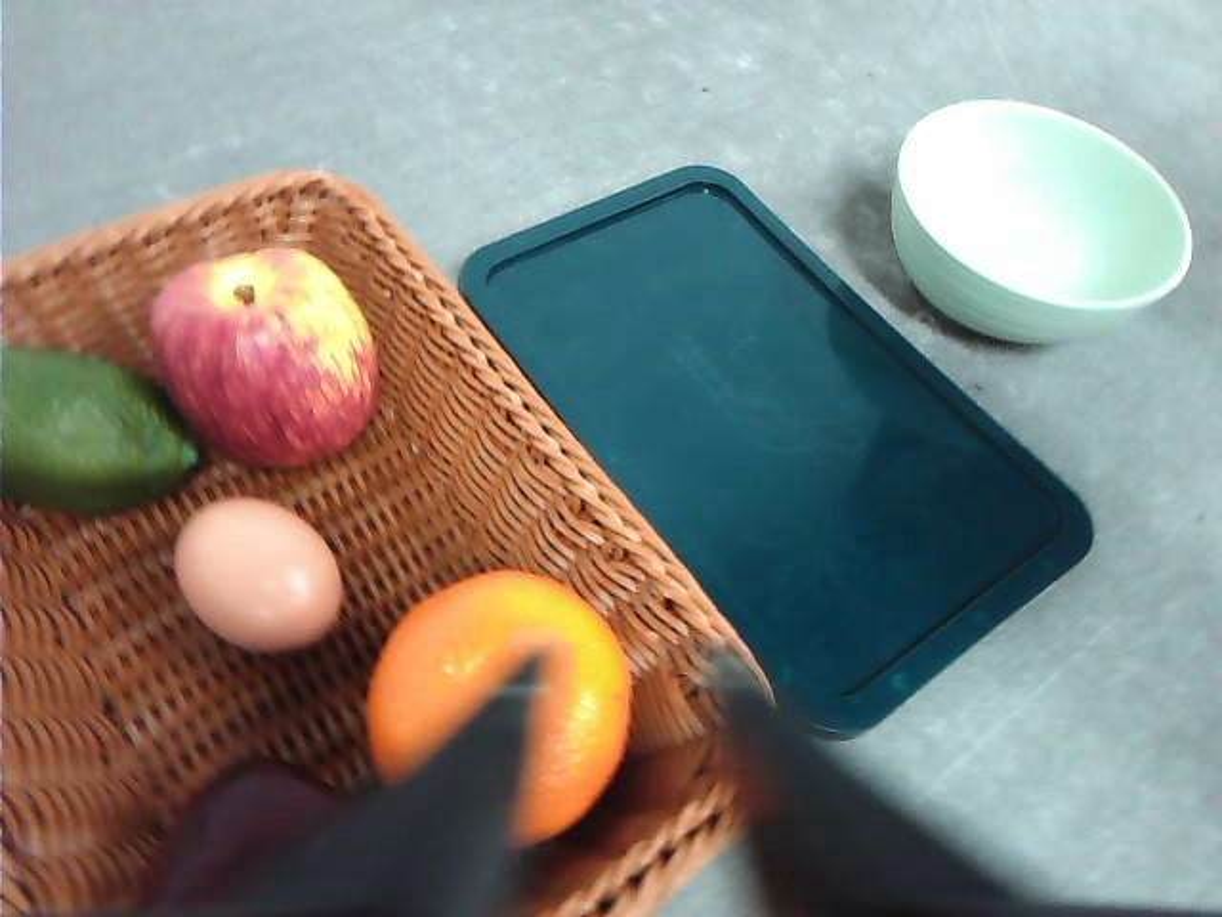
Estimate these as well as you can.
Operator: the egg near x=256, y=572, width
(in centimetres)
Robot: ~5.6 centimetres.
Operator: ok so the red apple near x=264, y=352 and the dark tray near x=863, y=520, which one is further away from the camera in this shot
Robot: The dark tray.
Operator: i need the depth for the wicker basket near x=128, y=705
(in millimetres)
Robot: ~280 millimetres.
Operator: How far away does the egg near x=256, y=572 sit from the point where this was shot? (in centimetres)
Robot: ~27.0 centimetres.
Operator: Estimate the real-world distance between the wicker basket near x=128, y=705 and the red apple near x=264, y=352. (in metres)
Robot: ~0.122 metres.
